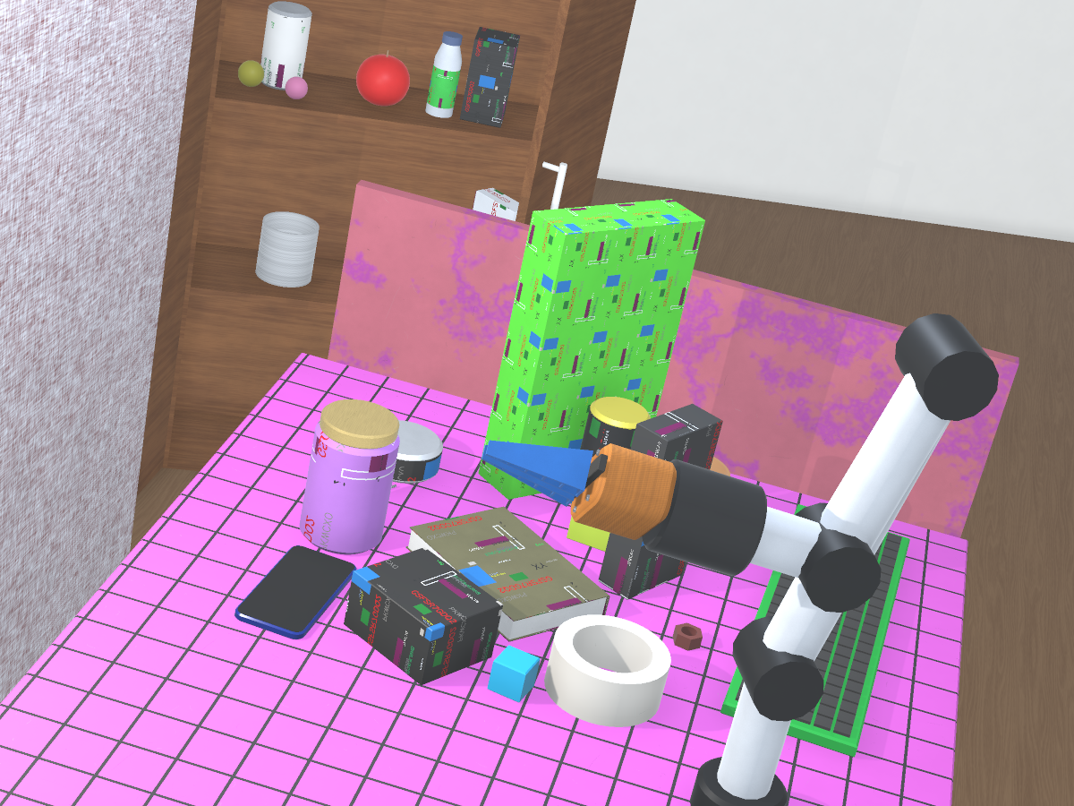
(1) How much farther off is the box near (590, 321) than the point at (736, 733) (feet)?
Solution: 1.3
(2) How much distance separates the camera from the jar near (350, 476) (feet)?
Solution: 6.4
(3) Work out how far the block near (513, 673) is from the camera's viewpoint. [feet]
Solution: 6.0
(4) I'm trying to figure out how much farther back the point at (964, 225) is than the phone near (295, 592). Any idea (feet)?
Solution: 10.5
(5) Compute the norm of the vector from the box near (590, 321) to the block near (513, 673). [feet]
Solution: 1.5
(6) The point at (302, 572) is how far from the camera (feet)?
Solution: 6.4
(7) What is the depth value of the point at (6, 299) (feet)?
Solution: 6.4
(8) Could you tell me how far apart the phone near (295, 592) and the jar near (350, 476) really are (feet)?
Solution: 0.4
